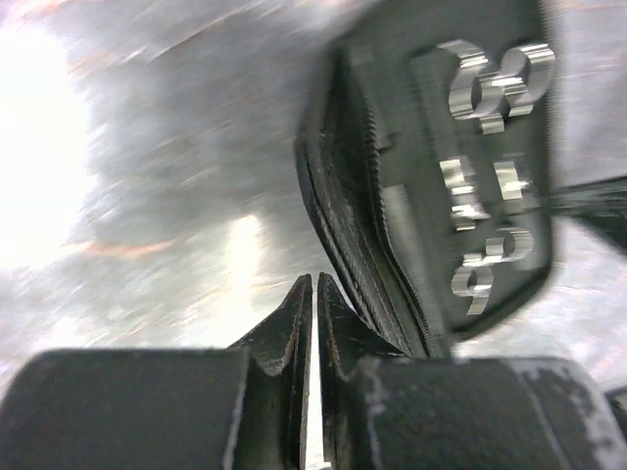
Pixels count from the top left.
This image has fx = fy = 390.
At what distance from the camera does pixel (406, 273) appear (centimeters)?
22.5 cm, roughly.

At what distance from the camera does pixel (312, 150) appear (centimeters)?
17.9 cm, roughly.

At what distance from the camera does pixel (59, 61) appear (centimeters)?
12.9 cm, roughly.

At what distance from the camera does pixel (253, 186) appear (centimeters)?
17.4 cm, roughly.

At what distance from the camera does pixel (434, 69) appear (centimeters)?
18.6 cm, roughly.

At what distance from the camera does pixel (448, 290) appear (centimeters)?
24.6 cm, roughly.

